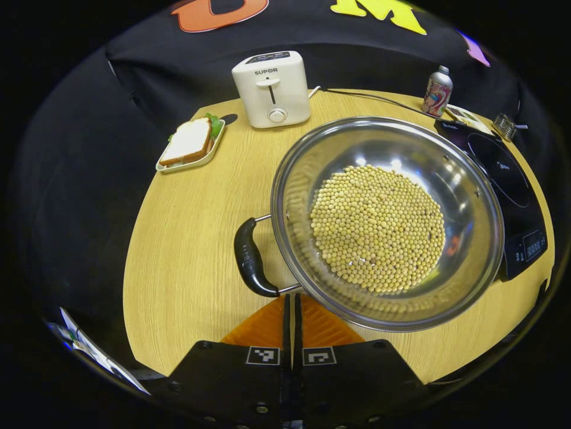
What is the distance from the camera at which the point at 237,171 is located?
0.29 meters

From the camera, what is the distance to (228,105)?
0.45 m

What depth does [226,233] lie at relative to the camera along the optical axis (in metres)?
0.24

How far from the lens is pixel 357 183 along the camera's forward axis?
0.777 feet

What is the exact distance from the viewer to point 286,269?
204 millimetres

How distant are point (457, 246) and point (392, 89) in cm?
54.0

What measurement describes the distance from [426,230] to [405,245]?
4.2cm

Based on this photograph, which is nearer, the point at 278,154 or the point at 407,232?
the point at 407,232

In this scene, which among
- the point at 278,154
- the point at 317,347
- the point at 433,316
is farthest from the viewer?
the point at 278,154

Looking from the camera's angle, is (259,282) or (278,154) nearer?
(259,282)

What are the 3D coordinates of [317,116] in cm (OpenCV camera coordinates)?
(6.4, -23.1, 34.3)

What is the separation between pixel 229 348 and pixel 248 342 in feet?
0.05

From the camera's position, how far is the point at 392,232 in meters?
0.20

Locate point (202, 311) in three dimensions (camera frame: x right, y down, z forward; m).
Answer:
(-0.105, 0.134, 0.191)

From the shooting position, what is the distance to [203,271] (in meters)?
0.22

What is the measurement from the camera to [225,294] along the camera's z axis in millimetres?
199

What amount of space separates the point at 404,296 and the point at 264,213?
0.658ft
